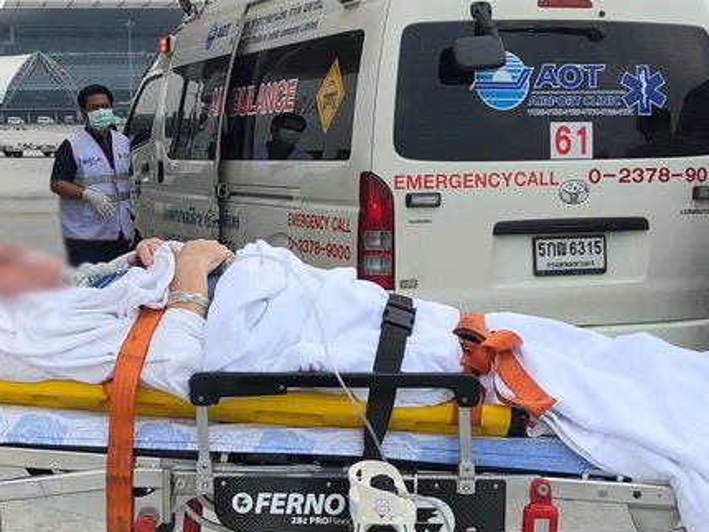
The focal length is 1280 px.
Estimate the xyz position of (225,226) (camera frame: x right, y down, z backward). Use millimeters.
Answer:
(-659, -200, -6492)

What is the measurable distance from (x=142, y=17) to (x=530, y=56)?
6.38 ft

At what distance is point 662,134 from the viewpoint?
5.49 metres

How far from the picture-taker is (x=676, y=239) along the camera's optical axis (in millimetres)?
5555

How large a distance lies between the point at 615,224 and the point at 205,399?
344cm

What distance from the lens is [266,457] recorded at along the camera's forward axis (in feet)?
7.96

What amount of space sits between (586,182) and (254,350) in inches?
126

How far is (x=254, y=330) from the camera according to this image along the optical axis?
7.79ft

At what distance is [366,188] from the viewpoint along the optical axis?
5.08 m

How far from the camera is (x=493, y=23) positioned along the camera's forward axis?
5145 mm

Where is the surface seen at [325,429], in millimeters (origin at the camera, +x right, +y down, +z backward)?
(-55, 309, -2411)

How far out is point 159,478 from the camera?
7.72 feet

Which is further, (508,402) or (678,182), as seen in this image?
(678,182)

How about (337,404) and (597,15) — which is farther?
(597,15)

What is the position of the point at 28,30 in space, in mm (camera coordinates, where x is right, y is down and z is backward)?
(-1094, -793, -4272)

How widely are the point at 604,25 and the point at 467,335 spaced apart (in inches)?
125

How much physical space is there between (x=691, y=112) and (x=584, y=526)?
1790mm

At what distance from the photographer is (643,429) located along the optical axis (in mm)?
2364

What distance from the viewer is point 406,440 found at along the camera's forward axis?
241cm

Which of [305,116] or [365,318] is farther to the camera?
[305,116]

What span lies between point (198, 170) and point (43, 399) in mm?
4572
